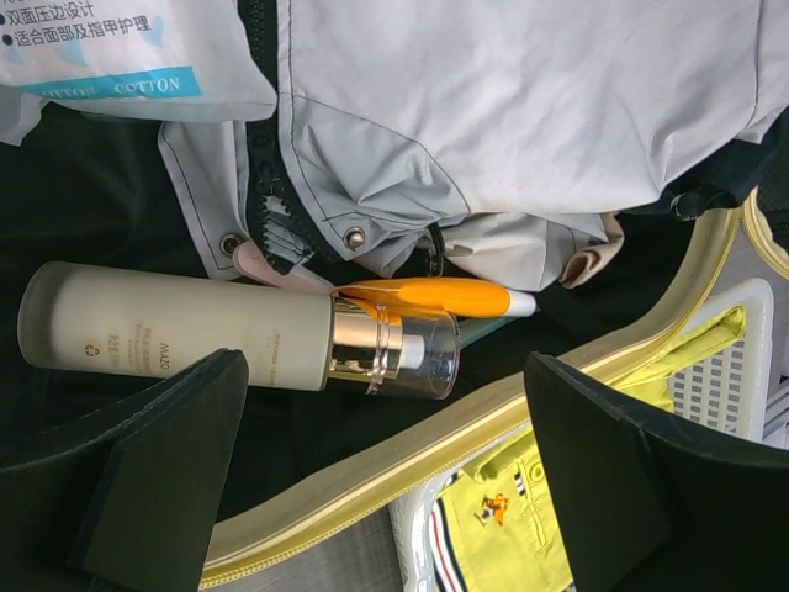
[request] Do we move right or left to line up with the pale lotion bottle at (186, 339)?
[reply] left
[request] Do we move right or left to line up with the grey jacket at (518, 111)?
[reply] right
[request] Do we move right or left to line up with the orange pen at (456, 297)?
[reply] right
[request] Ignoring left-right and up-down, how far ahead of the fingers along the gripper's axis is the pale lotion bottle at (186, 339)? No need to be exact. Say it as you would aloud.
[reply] twenty-four millimetres
